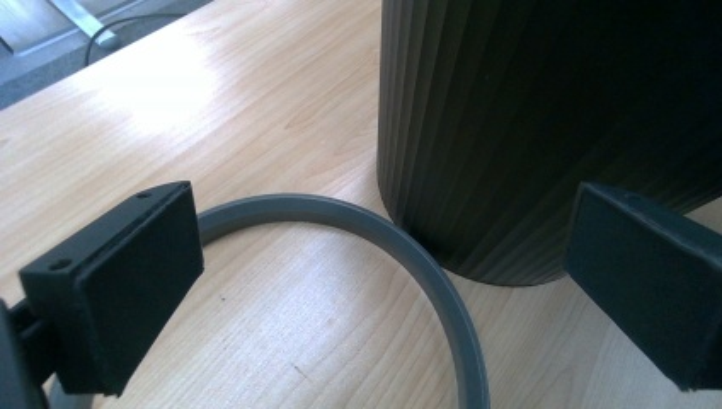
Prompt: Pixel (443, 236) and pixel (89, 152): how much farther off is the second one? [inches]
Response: 3.1 inches

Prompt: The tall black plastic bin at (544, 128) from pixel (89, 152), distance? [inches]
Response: 14.1 inches

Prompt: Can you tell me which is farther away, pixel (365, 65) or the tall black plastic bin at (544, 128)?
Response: pixel (365, 65)

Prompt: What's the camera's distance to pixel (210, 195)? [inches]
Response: 12.0 inches

